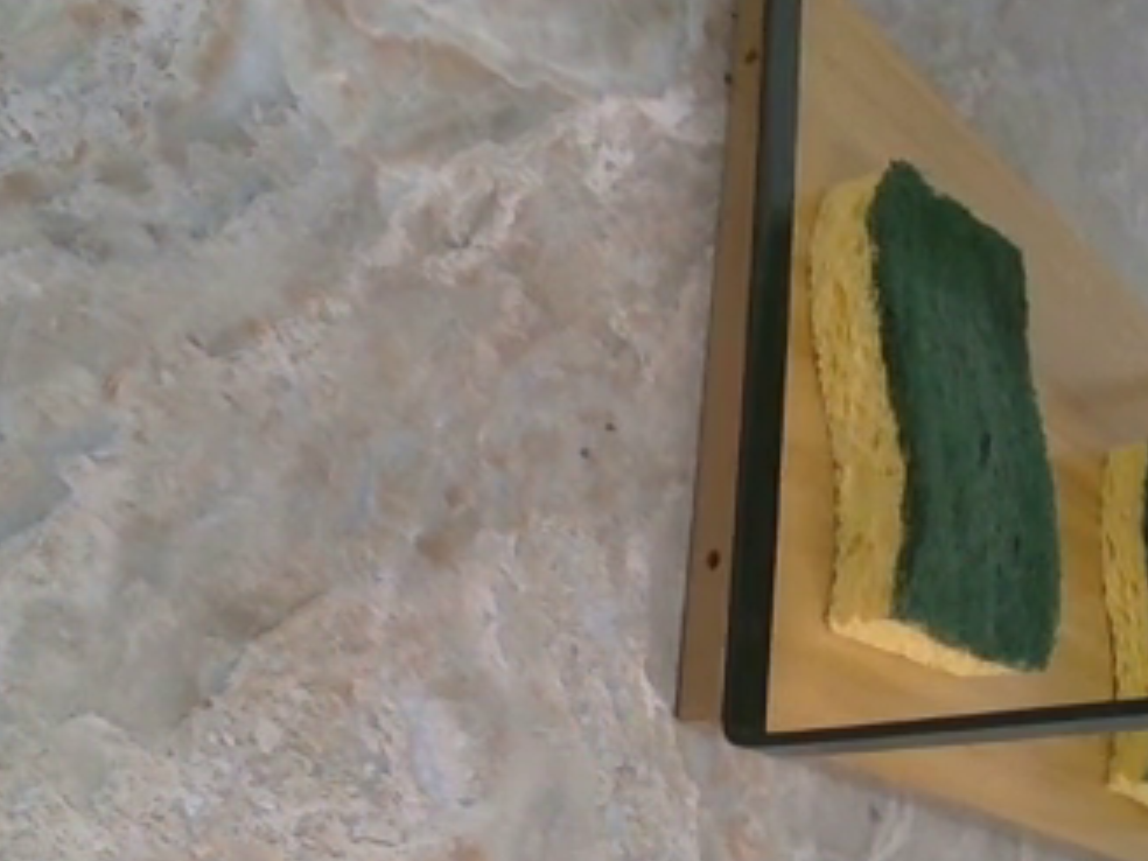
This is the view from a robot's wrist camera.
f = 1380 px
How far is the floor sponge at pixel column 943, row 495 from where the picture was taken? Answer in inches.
12.1

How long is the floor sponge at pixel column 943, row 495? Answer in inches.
4.6

